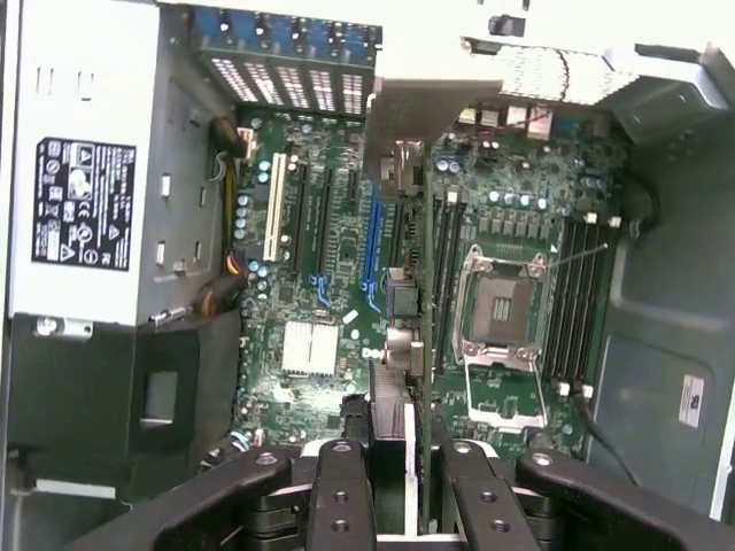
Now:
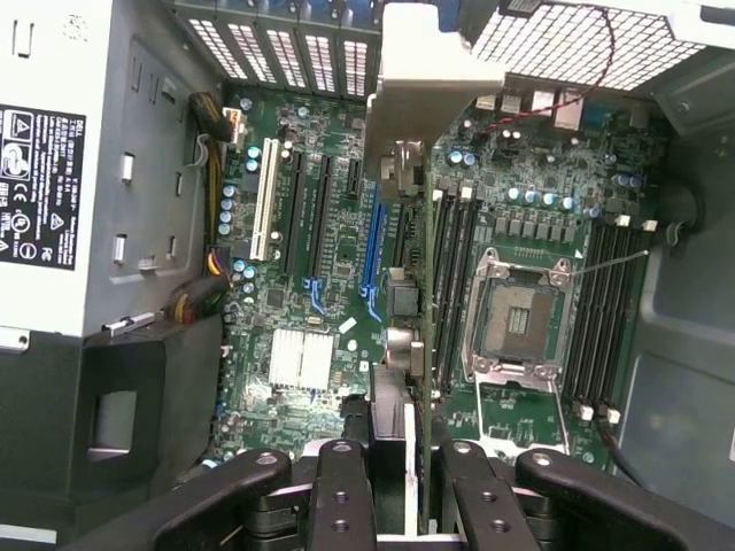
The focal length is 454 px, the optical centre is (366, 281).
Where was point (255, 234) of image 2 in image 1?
[267, 238]
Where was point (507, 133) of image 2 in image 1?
[486, 144]
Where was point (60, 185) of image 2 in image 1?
[116, 202]
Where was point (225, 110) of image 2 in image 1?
[239, 130]
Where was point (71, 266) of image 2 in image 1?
[126, 269]
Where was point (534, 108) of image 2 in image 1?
[509, 122]
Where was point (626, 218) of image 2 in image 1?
[593, 216]
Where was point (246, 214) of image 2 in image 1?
[258, 220]
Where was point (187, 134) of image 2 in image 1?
[208, 153]
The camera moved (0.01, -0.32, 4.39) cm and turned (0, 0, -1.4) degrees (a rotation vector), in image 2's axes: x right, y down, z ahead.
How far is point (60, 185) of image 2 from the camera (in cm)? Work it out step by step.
Match in image 1: (116, 202)
Lens distortion: small
Corrected for the turn = (116, 202) rotated by (0, 0, 1.4) degrees = (118, 196)
Disparity in x = 118 - 60 = 58 px
Pixels from centre = 118 - 366 = -248 px
Depth = (focal length * move right - pixels from centre * move ahead) / disparity = (454 * 0.01 - (-248) * 4.39) / 58 = (4.54 - (-1088.72)) / 58 = 1093.26 / 58 = 18.8 cm
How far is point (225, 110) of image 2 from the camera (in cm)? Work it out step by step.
Match in image 1: (239, 130)
Lens distortion: small
Corrected for the turn = (239, 130) rotated by (0, 0, 1.4) degrees = (243, 127)
Disparity in x = 243 - 225 = 18 px
Pixels from centre = 243 - 366 = -123 px
Depth = (focal length * move right - pixels from centre * move ahead) / disparity = (454 * 0.01 - (-123) * 4.39) / 18 = (4.54 - (-539.97)) / 18 = 544.51 / 18 = 30.3 cm
